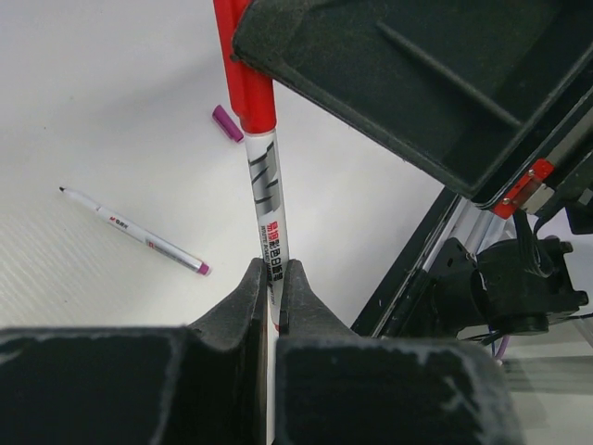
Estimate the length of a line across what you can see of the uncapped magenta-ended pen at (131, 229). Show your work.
True size ≈ 13.6 cm
Edge pixels: (59, 188), (209, 273)
Size in pixels = √((209 − 59)² + (273 − 188)²) = 172 px
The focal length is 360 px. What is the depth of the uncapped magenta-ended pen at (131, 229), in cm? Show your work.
Distance from the camera = focal length × true size ÷ size in pixels = 360 × 13.6 ÷ 172 = 28.5 cm
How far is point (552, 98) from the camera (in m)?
0.092
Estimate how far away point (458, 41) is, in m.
0.091
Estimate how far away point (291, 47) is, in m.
0.087
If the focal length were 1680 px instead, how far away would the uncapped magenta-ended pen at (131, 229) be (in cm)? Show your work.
Distance from the camera = focal length × true size ÷ size in pixels = 1680 × 13.6 ÷ 172 = 132.8 cm
